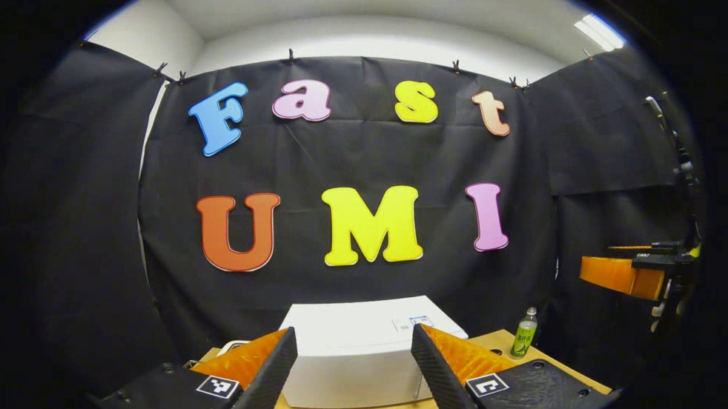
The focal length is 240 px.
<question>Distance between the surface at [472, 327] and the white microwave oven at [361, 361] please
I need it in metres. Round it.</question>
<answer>Approximately 0.66 m.</answer>
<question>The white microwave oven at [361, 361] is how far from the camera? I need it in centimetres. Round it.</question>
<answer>Approximately 33 cm.</answer>
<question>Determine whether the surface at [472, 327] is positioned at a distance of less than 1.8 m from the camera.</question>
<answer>Yes.</answer>
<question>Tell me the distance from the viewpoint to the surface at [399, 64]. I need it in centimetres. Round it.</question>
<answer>Approximately 90 cm.</answer>
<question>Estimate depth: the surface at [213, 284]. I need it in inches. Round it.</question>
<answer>Approximately 25 in.</answer>
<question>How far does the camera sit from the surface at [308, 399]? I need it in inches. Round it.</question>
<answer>Approximately 12 in.</answer>
